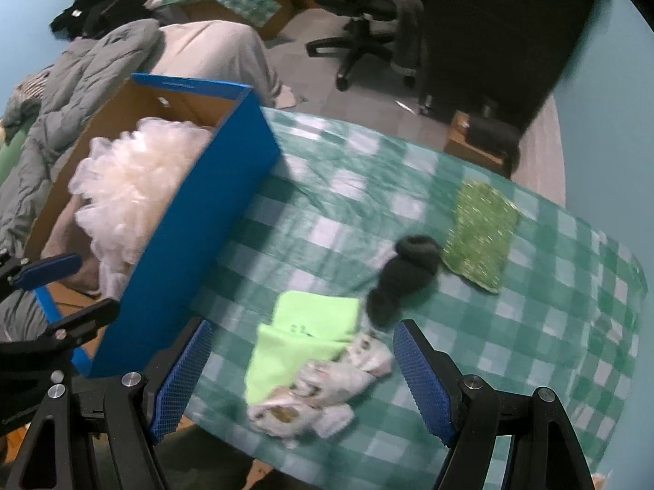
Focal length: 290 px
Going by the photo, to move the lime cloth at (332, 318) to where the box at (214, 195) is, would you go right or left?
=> left
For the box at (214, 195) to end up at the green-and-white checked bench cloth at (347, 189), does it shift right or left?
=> right
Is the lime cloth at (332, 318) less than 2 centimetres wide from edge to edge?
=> Nope.
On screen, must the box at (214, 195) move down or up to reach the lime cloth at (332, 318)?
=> down
